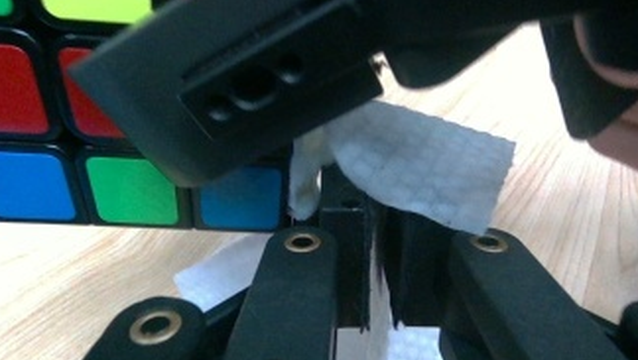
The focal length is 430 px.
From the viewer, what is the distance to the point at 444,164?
0.097 meters

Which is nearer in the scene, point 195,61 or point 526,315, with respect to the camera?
point 195,61

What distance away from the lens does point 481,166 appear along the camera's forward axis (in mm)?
96

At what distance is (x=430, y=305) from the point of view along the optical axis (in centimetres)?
9.5

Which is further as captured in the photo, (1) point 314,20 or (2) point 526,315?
(2) point 526,315

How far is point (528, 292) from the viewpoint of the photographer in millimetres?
70

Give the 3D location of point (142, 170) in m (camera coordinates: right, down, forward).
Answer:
(-0.025, -0.001, 0.062)

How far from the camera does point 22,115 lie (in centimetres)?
5.7

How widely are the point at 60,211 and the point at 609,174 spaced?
0.797ft

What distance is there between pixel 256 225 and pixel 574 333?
0.164 ft

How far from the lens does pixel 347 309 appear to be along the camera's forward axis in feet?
0.319

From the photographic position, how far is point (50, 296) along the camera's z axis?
18.5 cm

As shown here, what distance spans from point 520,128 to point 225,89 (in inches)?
9.43

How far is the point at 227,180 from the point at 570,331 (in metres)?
0.055

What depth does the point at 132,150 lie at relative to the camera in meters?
0.061

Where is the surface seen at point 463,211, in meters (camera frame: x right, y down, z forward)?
(0.031, 0.007, 0.090)

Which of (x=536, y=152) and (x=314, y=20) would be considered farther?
(x=536, y=152)
